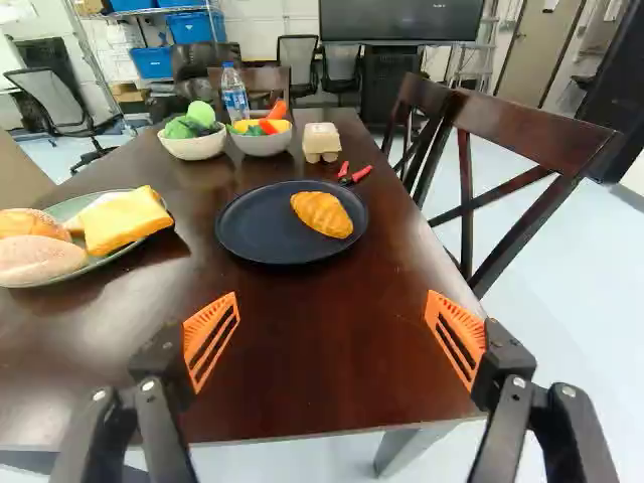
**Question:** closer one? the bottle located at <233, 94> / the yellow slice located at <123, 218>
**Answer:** The yellow slice is in front.

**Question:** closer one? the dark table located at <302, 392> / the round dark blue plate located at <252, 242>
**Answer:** The dark table is in front.

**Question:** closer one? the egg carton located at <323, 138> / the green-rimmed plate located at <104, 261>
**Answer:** The green-rimmed plate is in front.

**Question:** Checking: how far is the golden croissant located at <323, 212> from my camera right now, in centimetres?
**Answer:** Its depth is about 38.0 centimetres.

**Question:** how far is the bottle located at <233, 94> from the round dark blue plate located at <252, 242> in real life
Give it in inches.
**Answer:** Around 17.6 inches.

